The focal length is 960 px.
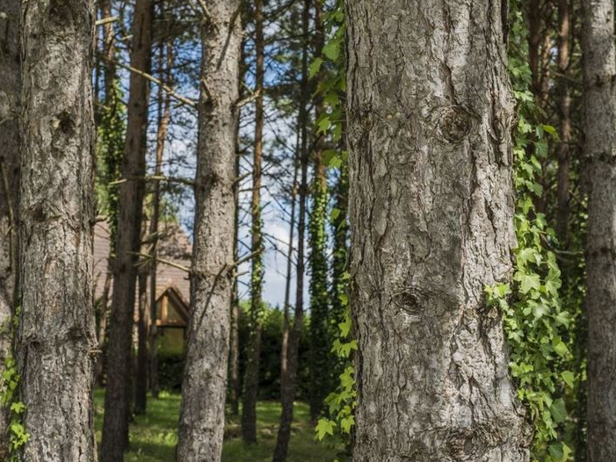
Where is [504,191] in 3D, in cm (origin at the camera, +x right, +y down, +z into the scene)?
(63, -13, 318)

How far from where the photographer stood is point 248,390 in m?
17.6

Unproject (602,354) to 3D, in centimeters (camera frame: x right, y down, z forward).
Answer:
(275, 116, 927)

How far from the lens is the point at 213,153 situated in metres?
9.29

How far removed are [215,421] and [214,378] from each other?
1.33 feet

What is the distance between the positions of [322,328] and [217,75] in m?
11.1

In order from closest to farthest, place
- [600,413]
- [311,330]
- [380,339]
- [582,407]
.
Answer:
[380,339]
[600,413]
[582,407]
[311,330]

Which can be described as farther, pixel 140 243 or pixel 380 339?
pixel 140 243

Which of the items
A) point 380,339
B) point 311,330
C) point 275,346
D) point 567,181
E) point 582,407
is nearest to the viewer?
point 380,339

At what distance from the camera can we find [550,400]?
3801 millimetres

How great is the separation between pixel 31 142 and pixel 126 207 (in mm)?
7890

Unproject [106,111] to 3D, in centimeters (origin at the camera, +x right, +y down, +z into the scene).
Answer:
(-334, -198, 1592)

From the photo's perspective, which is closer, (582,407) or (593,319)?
(593,319)

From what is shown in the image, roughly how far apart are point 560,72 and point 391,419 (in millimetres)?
11643

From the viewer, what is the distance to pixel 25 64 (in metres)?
6.39

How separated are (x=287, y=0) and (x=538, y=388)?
52.0ft

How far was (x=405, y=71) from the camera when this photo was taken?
10.3ft

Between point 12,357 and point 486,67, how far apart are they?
440 centimetres

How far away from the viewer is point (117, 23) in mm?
19021

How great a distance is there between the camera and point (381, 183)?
3124mm

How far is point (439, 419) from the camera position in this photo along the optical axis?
3.03 m

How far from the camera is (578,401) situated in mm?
12555

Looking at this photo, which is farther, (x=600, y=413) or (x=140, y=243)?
(x=140, y=243)
